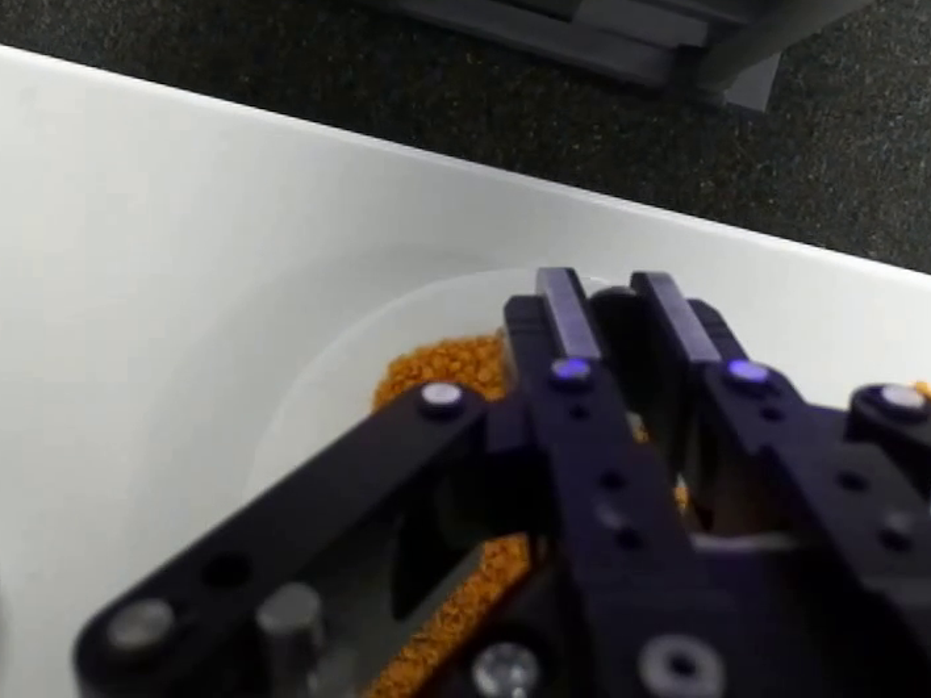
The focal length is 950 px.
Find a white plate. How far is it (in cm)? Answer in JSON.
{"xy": [451, 308], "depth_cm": 30.5}
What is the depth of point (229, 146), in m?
0.325
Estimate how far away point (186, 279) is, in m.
0.323
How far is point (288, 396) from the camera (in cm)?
30.5
